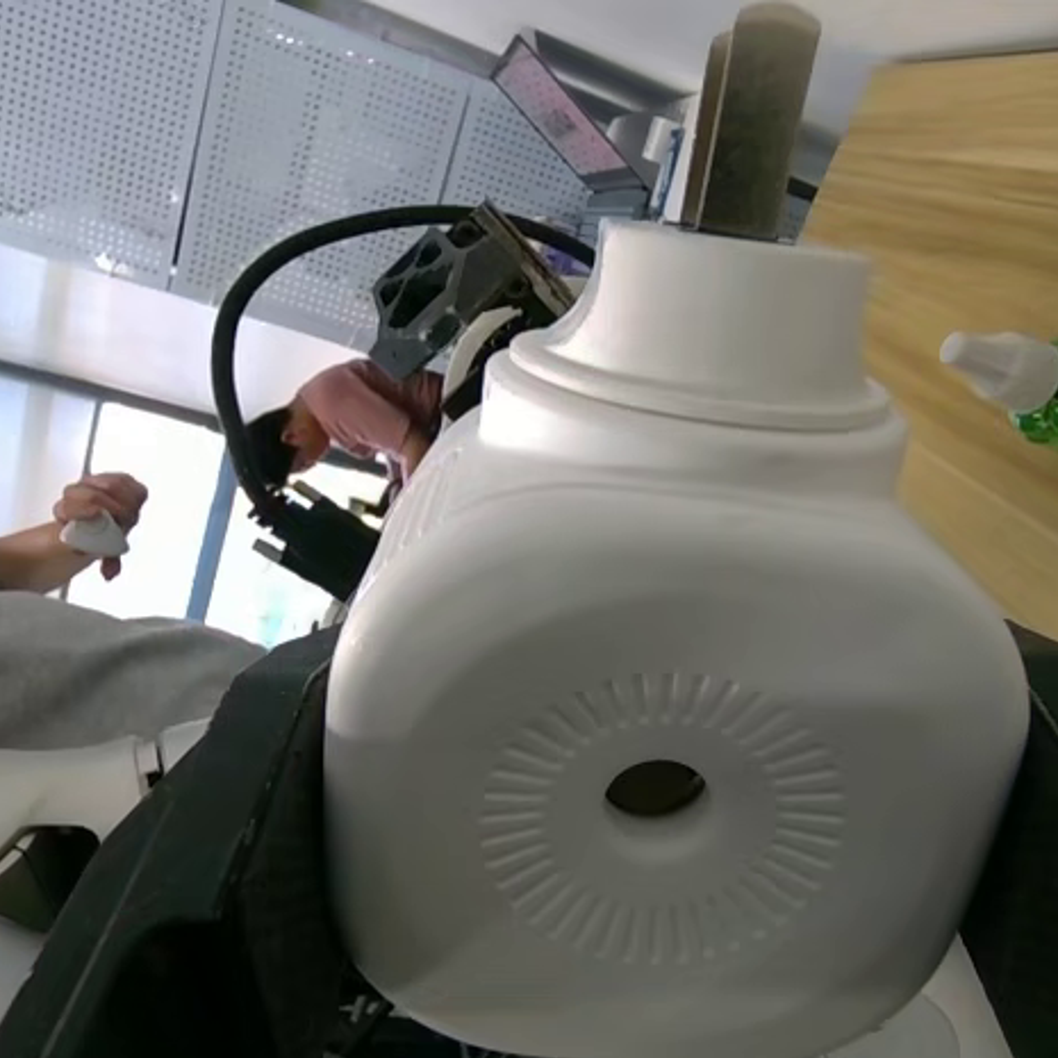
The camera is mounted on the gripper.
Length of the white cap seen at (1040, 385) (longest side)?
Answer:
Roughly 1.6 in
Can you tell how far the white cap seen at (1040, 385) is from the camera?
Answer:
Roughly 12.3 in
Quick check: width of the white cap seen at (1040, 385)?
Answer:
Roughly 1.0 in
